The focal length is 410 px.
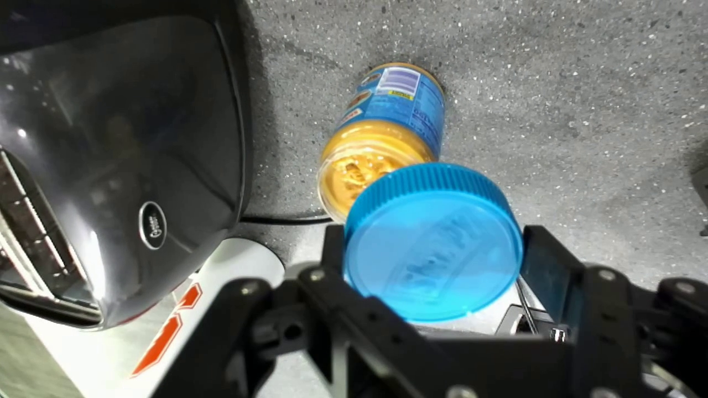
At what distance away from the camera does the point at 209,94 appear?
0.943ft

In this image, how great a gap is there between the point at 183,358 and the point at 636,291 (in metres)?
0.126

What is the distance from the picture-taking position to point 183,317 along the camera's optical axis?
397 millimetres

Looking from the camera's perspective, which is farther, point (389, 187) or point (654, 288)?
point (654, 288)

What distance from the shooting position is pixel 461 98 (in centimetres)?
31.5

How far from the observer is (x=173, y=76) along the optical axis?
0.253 metres

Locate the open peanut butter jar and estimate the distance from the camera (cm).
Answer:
(398, 111), 24.3 cm

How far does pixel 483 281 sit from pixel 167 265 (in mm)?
229

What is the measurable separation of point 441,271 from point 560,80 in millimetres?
206

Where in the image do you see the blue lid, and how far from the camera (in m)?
[434, 249], 0.157 m

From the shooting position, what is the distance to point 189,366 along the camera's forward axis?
0.084 meters

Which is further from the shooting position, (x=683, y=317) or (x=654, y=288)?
(x=654, y=288)

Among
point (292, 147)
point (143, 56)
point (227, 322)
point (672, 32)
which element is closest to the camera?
point (227, 322)

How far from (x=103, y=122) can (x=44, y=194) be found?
46 millimetres

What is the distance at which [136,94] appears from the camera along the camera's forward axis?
230mm

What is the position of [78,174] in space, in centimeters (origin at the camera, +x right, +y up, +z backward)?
(-14.3, 1.3, -20.8)

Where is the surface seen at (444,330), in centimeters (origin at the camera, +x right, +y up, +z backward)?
(10.8, -16.2, -50.3)

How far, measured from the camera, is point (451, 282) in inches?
6.44

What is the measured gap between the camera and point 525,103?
0.308 metres
